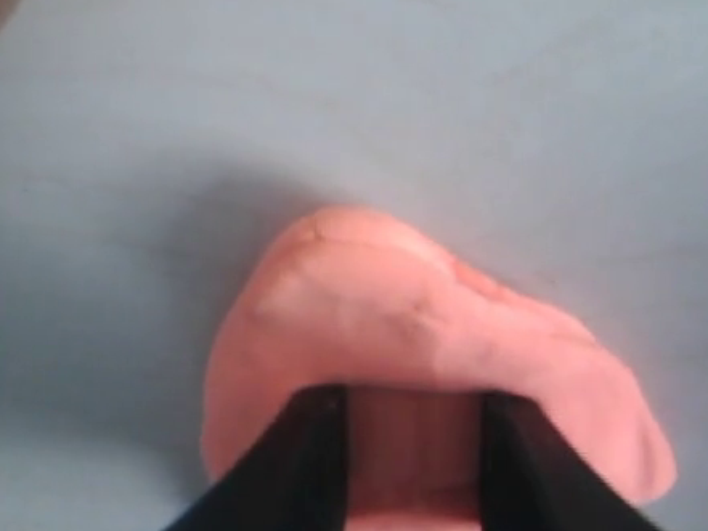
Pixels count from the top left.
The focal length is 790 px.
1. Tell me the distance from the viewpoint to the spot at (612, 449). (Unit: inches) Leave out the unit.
4.4
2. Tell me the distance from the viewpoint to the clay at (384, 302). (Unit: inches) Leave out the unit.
4.1
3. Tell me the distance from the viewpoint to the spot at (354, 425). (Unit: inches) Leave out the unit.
4.5
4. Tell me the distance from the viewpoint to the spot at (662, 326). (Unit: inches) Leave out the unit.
4.5
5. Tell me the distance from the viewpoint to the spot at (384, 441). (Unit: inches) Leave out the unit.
4.5
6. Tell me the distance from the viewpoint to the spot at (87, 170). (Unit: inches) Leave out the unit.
4.5
